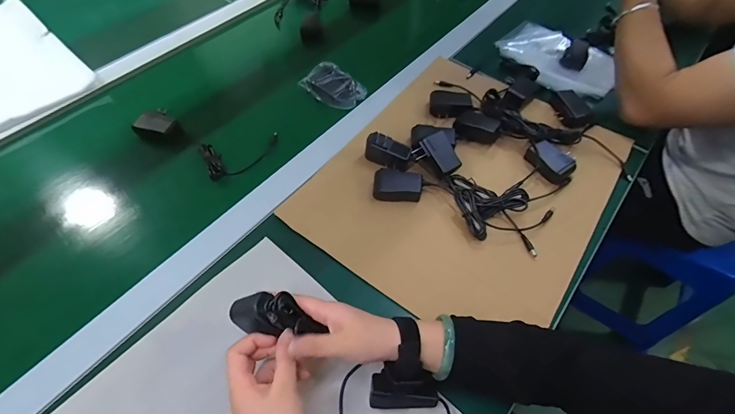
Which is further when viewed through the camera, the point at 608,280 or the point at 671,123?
the point at 608,280

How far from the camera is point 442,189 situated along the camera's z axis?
0.587 meters

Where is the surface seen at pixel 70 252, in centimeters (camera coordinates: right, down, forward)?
(-45.0, 6.8, 57.8)

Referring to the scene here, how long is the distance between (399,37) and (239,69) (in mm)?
1186

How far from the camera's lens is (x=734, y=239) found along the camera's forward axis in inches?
30.06

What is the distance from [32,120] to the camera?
2.184 feet

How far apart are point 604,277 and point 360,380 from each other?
1038mm

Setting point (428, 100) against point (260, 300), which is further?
point (428, 100)

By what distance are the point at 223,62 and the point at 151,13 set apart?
0.401 m

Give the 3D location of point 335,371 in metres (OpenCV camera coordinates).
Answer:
(-0.037, 0.191, 0.445)

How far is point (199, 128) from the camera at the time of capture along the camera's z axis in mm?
759

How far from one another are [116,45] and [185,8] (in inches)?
8.29

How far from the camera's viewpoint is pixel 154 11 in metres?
1.007

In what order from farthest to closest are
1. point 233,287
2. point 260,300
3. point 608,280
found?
point 608,280 → point 233,287 → point 260,300

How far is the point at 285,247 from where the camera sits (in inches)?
21.11

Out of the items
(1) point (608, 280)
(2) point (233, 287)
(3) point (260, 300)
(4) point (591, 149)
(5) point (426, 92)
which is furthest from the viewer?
(1) point (608, 280)

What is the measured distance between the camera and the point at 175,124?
658 millimetres

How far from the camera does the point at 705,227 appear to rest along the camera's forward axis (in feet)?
2.496

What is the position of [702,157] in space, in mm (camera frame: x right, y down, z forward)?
(627, -93, 716)

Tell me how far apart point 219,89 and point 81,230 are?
1.187ft

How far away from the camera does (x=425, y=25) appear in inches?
62.50

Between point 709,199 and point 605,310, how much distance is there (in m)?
0.465

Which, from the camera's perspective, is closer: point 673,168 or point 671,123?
point 671,123
